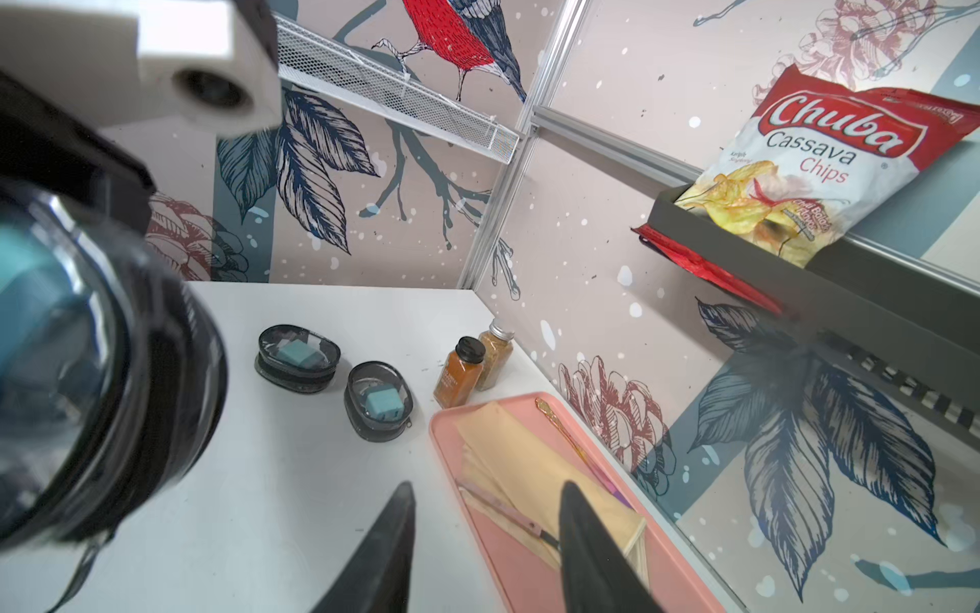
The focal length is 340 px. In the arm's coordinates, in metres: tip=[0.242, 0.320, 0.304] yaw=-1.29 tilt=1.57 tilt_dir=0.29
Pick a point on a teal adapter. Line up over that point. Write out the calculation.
Teal adapter: pixel (383, 404)
Going straight down, the gripper lands: below the image
Error right in the image ≈ -0.038 m
Error up in the image ≈ 0.283 m
Image right, in the arm's axes = (cos(yaw), sin(yaw)) = (cos(-1.29), sin(-1.29)) = (0.277, -0.961)
Image up, in the arm's axes = (-sin(yaw), cos(yaw)) = (0.961, 0.277)
Move = error right * image right + error up * image up = -0.038 * (0.277, -0.961) + 0.283 * (0.961, 0.277) = (0.261, 0.115) m
Target = tip + move = (0.242, 0.320) + (0.261, 0.115) = (0.503, 0.435) m
Length of the move = sqrt(0.261^2 + 0.115^2) = 0.285 m
Lined up already (within 0.02 m)? 0.285 >= 0.02, so no
